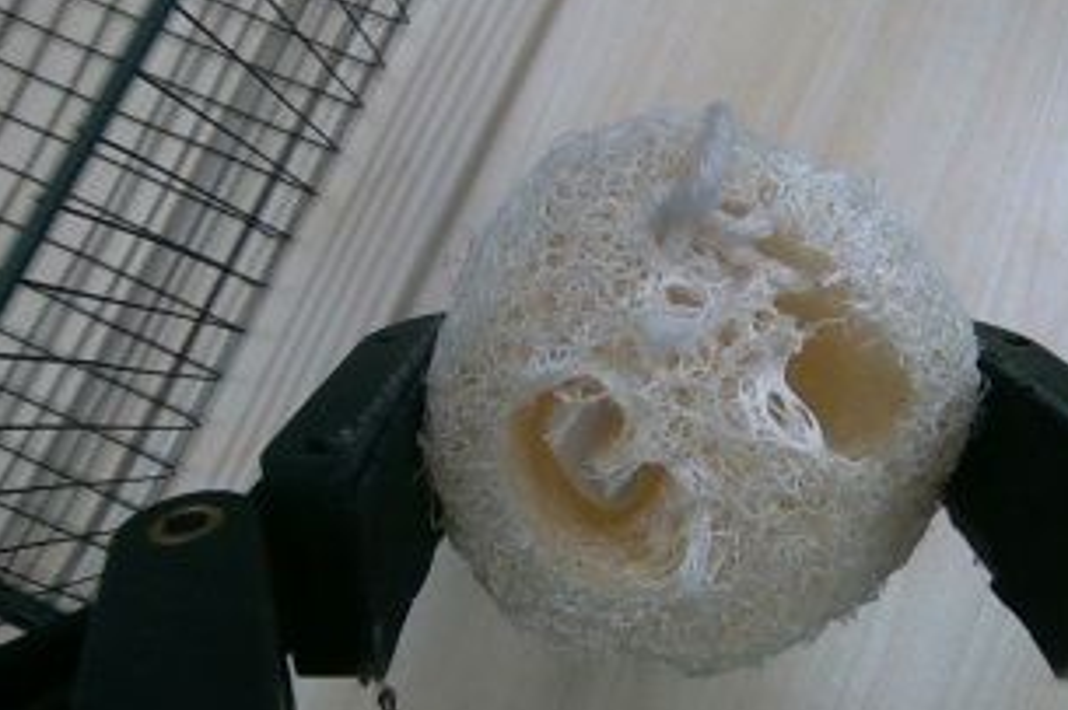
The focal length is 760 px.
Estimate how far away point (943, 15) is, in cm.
20.2
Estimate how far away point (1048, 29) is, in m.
0.201
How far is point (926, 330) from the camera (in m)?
0.072
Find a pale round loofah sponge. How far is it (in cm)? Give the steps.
Pixel: (702, 379)
Endpoints: (588, 650), (796, 156)
Apparent span = sqrt((796 - 588)^2 + (650 - 156)^2) = 536 px
True span: about 5.2 cm
Distance from the camera = focal length * true span / apparent span = 760 * 5.2 / 536 = 7.4 cm
